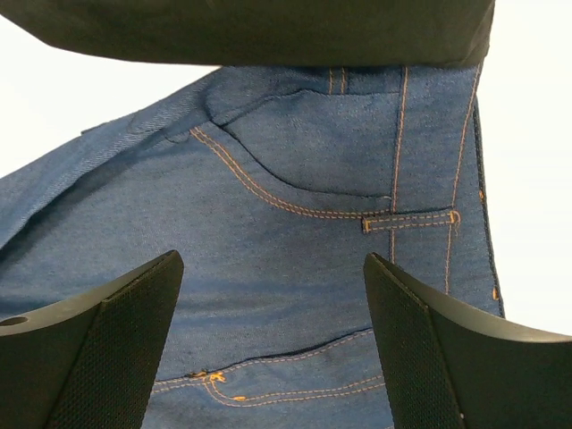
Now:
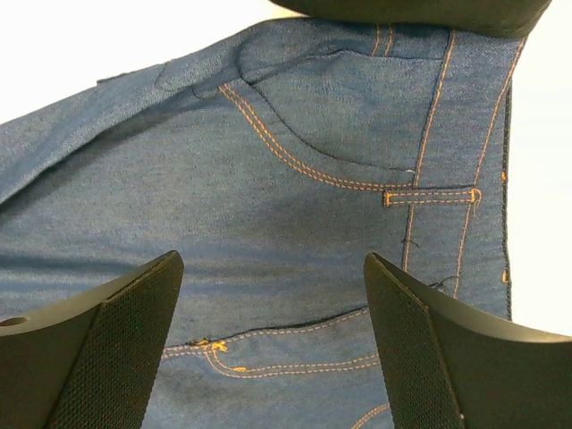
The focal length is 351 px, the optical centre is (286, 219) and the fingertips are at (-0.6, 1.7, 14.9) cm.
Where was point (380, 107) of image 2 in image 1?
[347, 140]
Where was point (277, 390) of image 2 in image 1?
[279, 417]
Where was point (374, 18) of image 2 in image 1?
[322, 61]
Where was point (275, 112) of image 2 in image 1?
[248, 151]
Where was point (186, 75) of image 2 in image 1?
[155, 119]
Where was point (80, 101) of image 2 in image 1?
[65, 150]
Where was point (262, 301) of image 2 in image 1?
[255, 331]
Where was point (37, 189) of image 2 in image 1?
[36, 237]
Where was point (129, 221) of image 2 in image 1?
[122, 263]
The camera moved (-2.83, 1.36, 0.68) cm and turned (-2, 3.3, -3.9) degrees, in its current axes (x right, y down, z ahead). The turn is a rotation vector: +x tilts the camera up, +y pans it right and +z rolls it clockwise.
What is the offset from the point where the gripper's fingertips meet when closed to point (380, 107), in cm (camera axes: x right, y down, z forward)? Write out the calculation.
In image 1: (347, 140)
Lens distortion: small
Corrected for the turn = (347, 140) rotated by (2, -3.3, 3.9) degrees = (332, 131)
Parallax in x = 332 - 380 = -48 px
Pixels from centre = 332 - 286 = 46 px
Depth = (focal length × move right - pixels from centre × move ahead) / parallax = (351 × (-2.83) - 46 × 0.68) / (-48) = (-993.33 - 31.28) / (-48) = -1024.61 / (-48) = 21.3 cm
Right of the camera = (x - centre x) × depth / focal length = (380 - 286) × 21.3 / 351 = 5.7 cm
Down from the camera = (y - centre y) × depth / focal length = (107 - 219) × 21.3 / 351 = -6.8 cm
From the fingertips = (right, down, depth) - fingertips = (5.7, -6.8, 21.3) - (-0.6, 1.7, 14.9) = (6.3, -8.5, 6.4) cm
Between the fingers? no
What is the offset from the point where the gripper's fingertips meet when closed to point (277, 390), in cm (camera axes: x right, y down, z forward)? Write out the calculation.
In image 1: (279, 417)
Lens distortion: small
Corrected for the turn = (279, 417) rotated by (2, -3.3, 3.9) degrees = (246, 400)
Parallax in x = 246 - 277 = -31 px
Pixels from centre = 246 - 286 = -40 px
Depth = (focal length × move right - pixels from centre × move ahead) / parallax = (351 × (-2.83) - (-40) × 0.68) / (-31) = (-993.33 - (-27.2)) / (-31) = -966.13 / (-31) = 31.2 cm
Right of the camera = (x - centre x) × depth / focal length = (277 - 286) × 31.2 / 351 = -0.8 cm
Down from the camera = (y - centre y) × depth / focal length = (390 - 219) × 31.2 / 351 = 15.2 cm
From the fingertips = (right, down, depth) - fingertips = (-0.8, 15.2, 31.2) - (-0.6, 1.7, 14.9) = (-0.2, 13.5, 16.3) cm
Between the fingers? no
